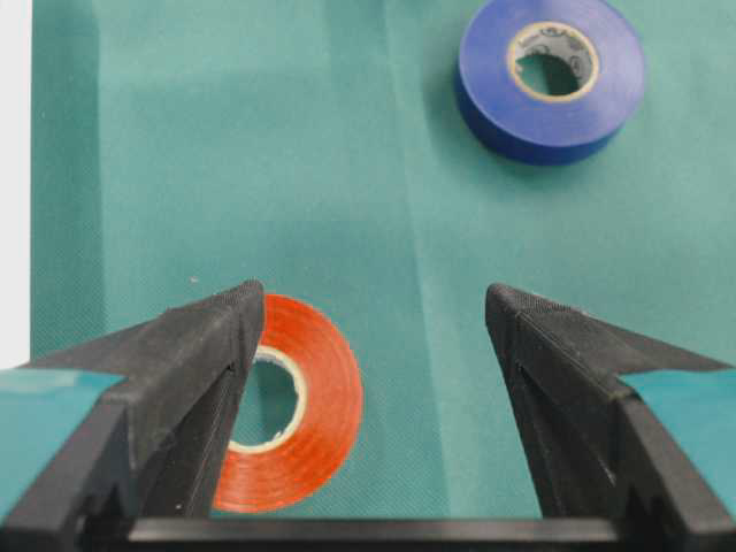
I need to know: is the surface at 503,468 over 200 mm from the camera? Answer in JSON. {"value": true}
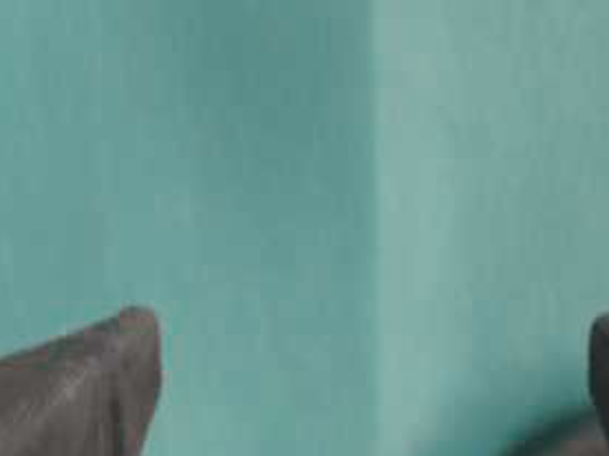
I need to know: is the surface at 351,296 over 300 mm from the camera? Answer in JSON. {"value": false}
